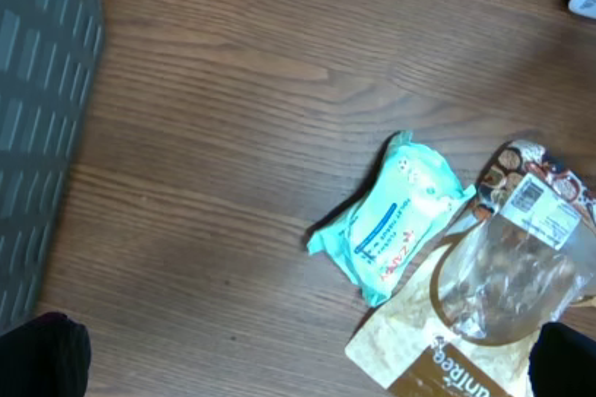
**how much distance between gripper fingers and the teal packet at (377,234)**
around 10.4 inches

**Is the white barcode label at (535,209) right of the gripper or left of it?**
right

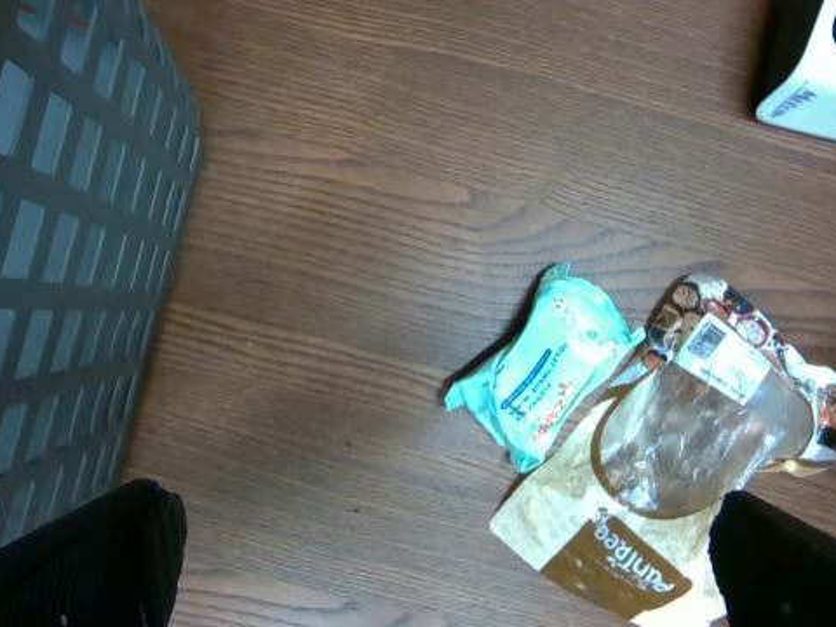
**how much distance between gripper fingers and the white barcode label at (716,356)**
around 12.5 inches

**Is the teal packet at (523,391) right of the gripper or left of it?**
right

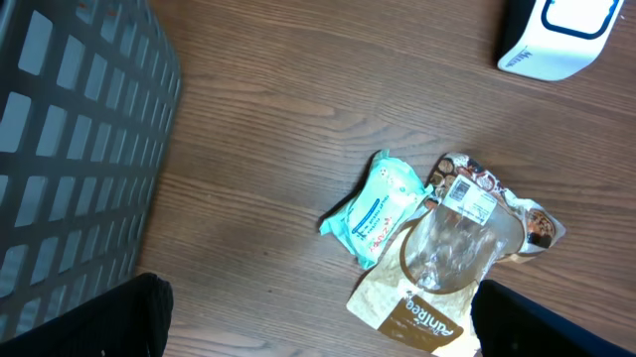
**how much distance between gripper fingers and the teal packet at (363,224)**
around 10.4 inches

**Is the white barcode label at (469,199) right of the gripper or left of it?**
right

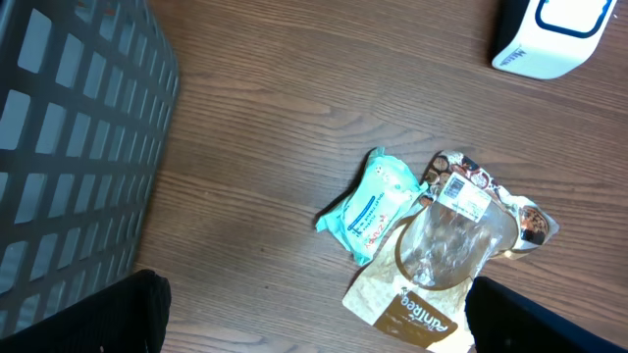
**how much distance between gripper fingers and the white barcode label at (463,197)**
around 12.4 inches

**Is the teal packet at (358,221) right of the gripper or left of it?**
right

